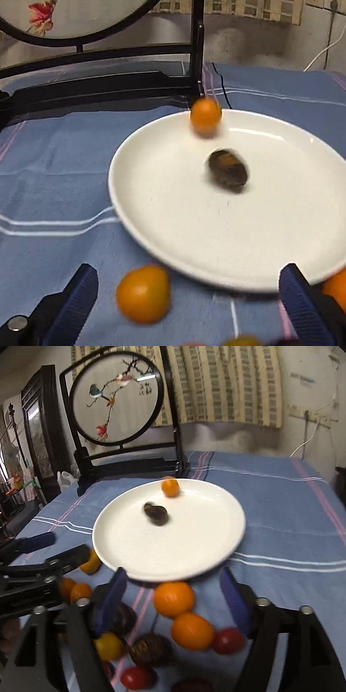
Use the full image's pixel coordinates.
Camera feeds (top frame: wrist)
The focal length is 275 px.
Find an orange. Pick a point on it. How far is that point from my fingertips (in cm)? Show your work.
Where the fingertips would meet: at (187, 268), depth ≈ 13.1 cm
Orange: at (205, 117), depth ≈ 31.1 cm
Forward = object depth − fingertip depth = 31.1 − 13.1 = 18.0 cm
Right of the fingertips ≈ 2.1 cm
Down from the fingertips ≈ -12.7 cm
Distance = √(forward² + right² + down²) = √(18.0² + 2.1² + (-12.7)²) = 22.1 cm
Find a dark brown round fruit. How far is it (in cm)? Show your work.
Position in the image: (229, 172)
Edges: (208, 158), (247, 181)
Apparent span = √((247 − 208)² + (181 − 158)²) = 45 px
True span ≈ 4.3 cm
Depth = focal length × true span ÷ apparent span = 275 × 4.3 ÷ 45 = 26.3 cm
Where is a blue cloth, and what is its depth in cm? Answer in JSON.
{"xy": [13, 180], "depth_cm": 28.2}
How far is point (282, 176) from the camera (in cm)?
29.3
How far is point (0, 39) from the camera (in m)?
0.768
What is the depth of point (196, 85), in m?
0.370
